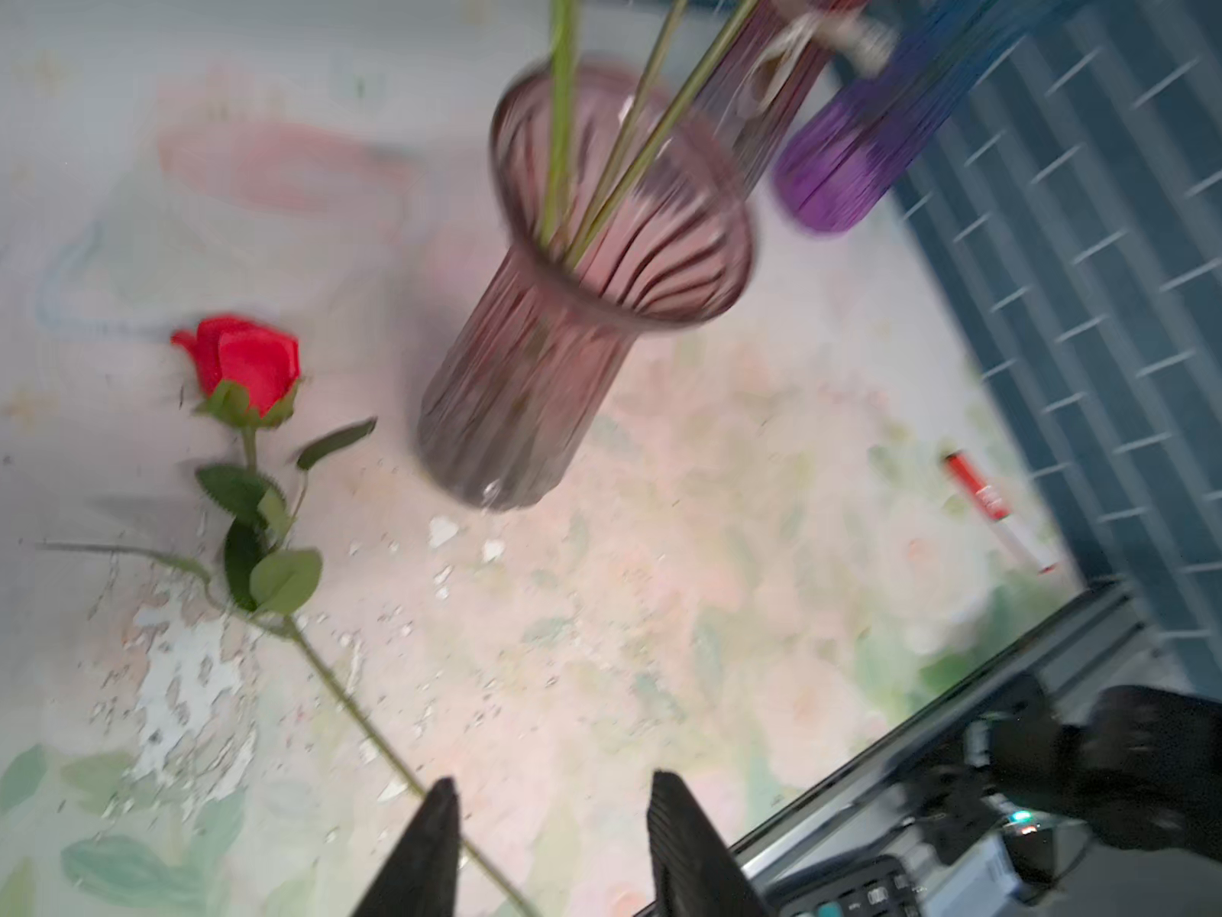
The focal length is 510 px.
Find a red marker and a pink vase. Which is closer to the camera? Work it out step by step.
Red marker: pixel (1018, 536), depth ≈ 52.5 cm
Pink vase: pixel (514, 396), depth ≈ 23.8 cm
Compare the depths: 23.8 < 52.5
Answer: pink vase
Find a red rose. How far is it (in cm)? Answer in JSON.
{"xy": [239, 351], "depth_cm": 28.6}
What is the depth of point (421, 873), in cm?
7.0
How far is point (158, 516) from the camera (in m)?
0.290
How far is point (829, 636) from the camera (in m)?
0.418
